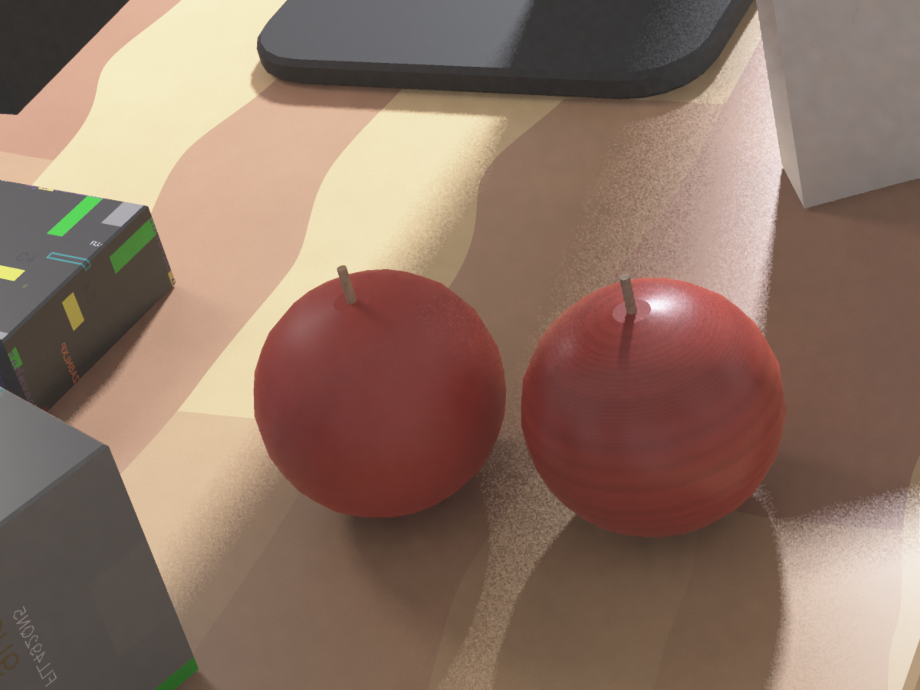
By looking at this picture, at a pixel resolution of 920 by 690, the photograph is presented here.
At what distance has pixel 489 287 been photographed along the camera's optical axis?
0.65 metres

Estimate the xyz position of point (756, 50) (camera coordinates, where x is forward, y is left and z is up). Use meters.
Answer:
(0.727, -0.096, 0.095)

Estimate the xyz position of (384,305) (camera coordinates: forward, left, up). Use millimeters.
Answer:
(555, 19, 10)

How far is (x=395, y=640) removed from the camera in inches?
21.46

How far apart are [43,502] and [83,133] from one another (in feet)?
0.99

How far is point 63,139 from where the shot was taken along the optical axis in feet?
2.56

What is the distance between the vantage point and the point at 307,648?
21.64 inches

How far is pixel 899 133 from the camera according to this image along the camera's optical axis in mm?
640

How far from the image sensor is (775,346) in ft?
1.98

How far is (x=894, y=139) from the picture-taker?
0.64 meters

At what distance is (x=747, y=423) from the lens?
52.3cm

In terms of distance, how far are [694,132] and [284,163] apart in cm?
13.5

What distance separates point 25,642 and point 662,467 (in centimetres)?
15.0

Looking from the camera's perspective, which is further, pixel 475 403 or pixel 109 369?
pixel 109 369

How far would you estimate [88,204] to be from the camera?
26.80 inches

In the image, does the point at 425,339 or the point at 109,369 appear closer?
the point at 425,339

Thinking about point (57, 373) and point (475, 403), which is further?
point (57, 373)

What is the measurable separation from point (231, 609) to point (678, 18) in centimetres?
27.3

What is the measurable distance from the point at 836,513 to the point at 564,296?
126 mm

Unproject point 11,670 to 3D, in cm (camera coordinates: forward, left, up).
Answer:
(50.8, 10.1, -7.4)

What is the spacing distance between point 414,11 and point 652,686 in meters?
0.33
